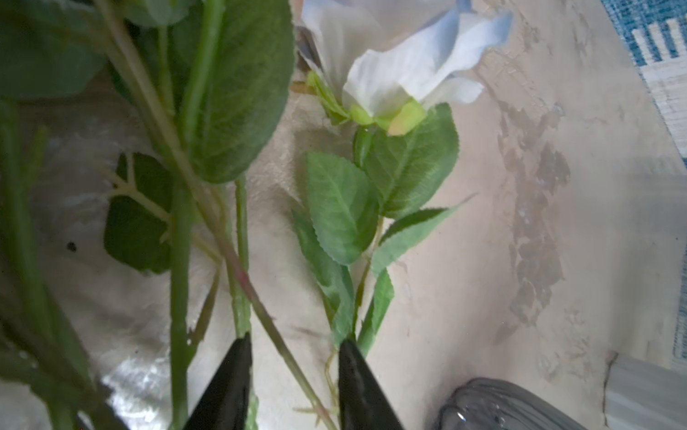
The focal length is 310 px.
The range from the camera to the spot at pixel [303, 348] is 0.15 m.
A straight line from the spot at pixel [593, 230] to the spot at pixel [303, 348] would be 0.35 m long.
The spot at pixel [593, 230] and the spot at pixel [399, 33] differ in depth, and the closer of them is the spot at pixel [399, 33].
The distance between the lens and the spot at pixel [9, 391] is 0.09 m.
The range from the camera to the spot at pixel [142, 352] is 0.11 m.
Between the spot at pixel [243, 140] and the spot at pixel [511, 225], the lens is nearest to the spot at pixel [243, 140].
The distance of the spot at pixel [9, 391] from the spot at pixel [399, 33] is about 0.16 m.
